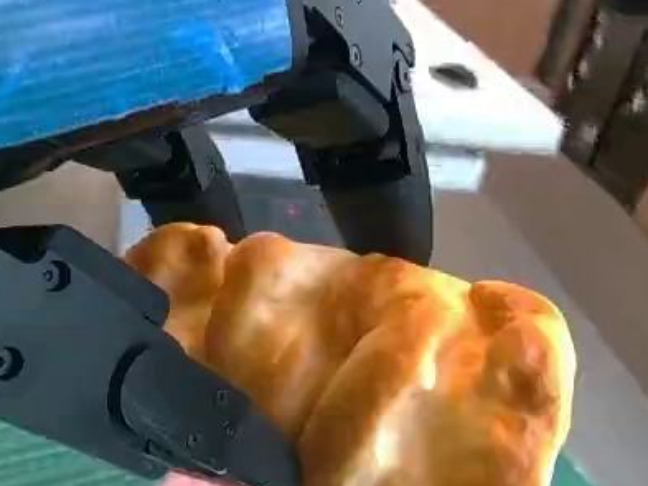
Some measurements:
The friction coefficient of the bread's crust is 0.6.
### What is the distance between the camera and the spot at 599,142 (meters)? Answer in JSON.
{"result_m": 2.81}

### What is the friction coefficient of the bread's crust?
The friction coefficient of the bread's crust is 0.6.

### depth from camera for the spot at 416,476
Report lengths in meters. Answer in JSON.
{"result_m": 0.13}

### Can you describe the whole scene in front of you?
Your black gripper fingers are around a glossy golden-brown loaf that looks braided or lumpy. A blue, shiny surface fills the upper left, and a bit of green shows along the bottom. Behind the loaf are blurry white and grey shapes, with brown areas toward the upper right.

### What's the depth to the spot at 647,35 (meters)? Answer in JSON.
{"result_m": 2.60}

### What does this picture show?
A black robotic hand is holding a shiny, golden-brown loaf of bread.

### Is the spot at 607,188 nearer the camera than the bread at 385,396 is? Answer in JSON.
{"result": false}

